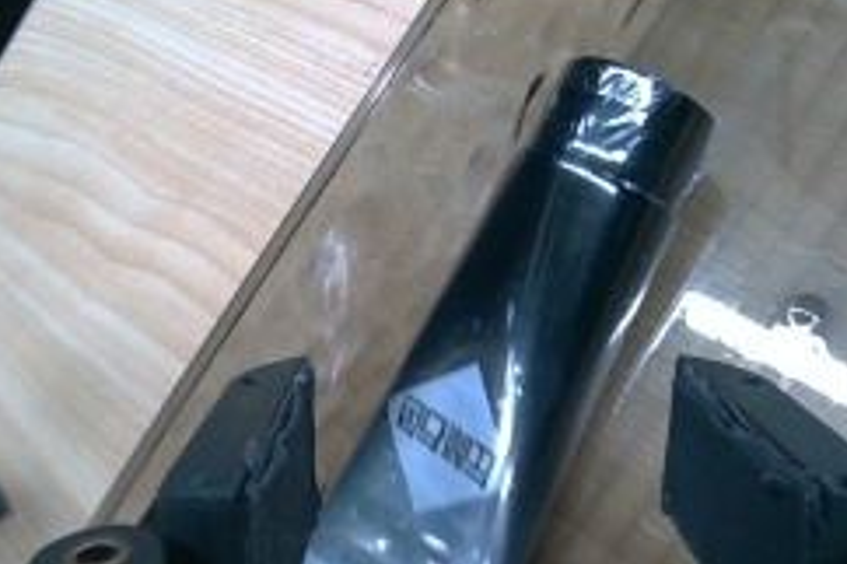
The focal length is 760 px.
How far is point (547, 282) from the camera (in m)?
0.163
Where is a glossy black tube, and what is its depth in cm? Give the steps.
Location: (435, 509)
Edge pixels: (424, 331), (591, 403)
Apparent span = √((591 − 424)² + (403 − 331)²) = 182 px
Physical span ≈ 4.2 cm
Distance = focal length × physical span ÷ apparent span = 760 × 4.2 ÷ 182 = 17.5 cm
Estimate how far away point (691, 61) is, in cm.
19.5
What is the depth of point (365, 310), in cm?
18.3
